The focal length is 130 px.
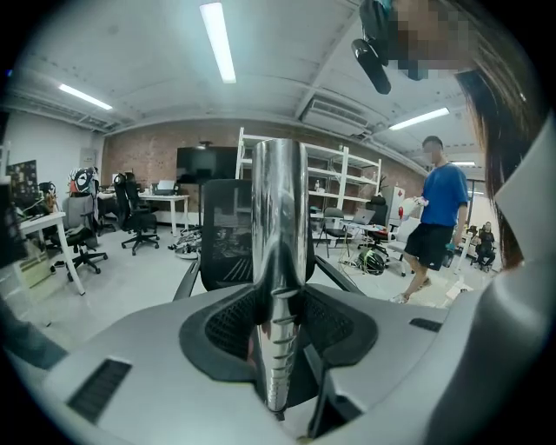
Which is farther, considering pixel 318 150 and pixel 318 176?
pixel 318 176

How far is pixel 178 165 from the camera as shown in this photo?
2.227 metres

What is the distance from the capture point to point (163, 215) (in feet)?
8.818

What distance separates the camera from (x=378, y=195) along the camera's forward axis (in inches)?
107.11

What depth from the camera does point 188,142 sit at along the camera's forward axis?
2523 millimetres

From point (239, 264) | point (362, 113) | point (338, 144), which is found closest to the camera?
point (239, 264)

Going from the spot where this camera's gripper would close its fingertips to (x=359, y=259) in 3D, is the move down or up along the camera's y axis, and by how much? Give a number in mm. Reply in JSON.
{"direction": "down", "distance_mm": 570}

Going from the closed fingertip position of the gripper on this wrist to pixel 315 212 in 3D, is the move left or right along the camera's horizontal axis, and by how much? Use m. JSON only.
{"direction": "right", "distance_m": 0.794}

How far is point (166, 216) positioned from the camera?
270.7cm

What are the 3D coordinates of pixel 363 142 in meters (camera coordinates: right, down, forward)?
(2.444, -2.211, 3.018)

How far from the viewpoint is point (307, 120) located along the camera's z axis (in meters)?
2.583

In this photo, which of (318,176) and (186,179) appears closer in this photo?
(186,179)

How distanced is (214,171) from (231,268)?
245.0 cm

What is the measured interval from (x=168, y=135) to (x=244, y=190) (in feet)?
12.220

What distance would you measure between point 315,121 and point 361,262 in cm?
309.3

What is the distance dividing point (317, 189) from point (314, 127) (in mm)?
1693

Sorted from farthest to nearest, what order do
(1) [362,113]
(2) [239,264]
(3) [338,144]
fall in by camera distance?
(3) [338,144], (1) [362,113], (2) [239,264]

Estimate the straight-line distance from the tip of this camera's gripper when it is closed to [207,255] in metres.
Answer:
0.464

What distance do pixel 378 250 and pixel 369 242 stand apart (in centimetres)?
34.8

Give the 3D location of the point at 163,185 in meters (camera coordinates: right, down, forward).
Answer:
(-2.434, -0.761, 2.266)

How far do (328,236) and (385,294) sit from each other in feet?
5.487

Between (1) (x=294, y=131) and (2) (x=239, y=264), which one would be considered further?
(1) (x=294, y=131)

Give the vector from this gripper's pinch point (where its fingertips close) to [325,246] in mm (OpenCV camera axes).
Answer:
(997, 479, 2520)

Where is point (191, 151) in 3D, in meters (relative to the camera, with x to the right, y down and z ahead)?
(-1.727, -1.401, 2.207)

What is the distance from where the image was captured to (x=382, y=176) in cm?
341.5

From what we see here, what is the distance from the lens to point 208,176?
2.381 metres

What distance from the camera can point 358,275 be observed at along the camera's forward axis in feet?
5.372
